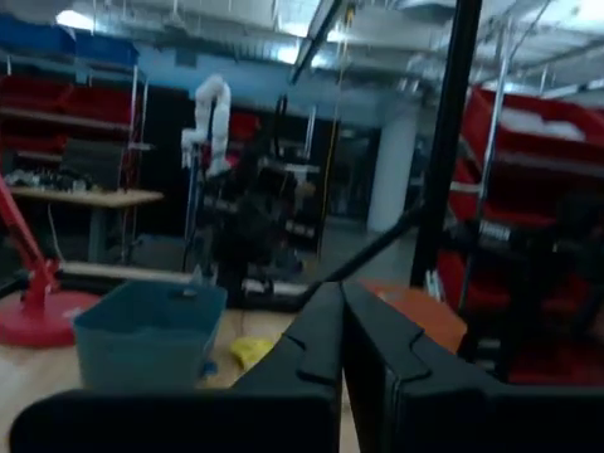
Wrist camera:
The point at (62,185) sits 8.3 feet from the camera.
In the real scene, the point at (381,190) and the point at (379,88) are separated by 3.6 feet, point to point.
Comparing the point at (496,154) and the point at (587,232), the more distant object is the point at (496,154).
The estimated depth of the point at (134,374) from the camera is 1.4 feet.
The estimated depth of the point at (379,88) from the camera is 14.5 feet.
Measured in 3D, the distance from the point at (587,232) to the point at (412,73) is 13.3 feet.
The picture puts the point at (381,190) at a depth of 14.9 feet.
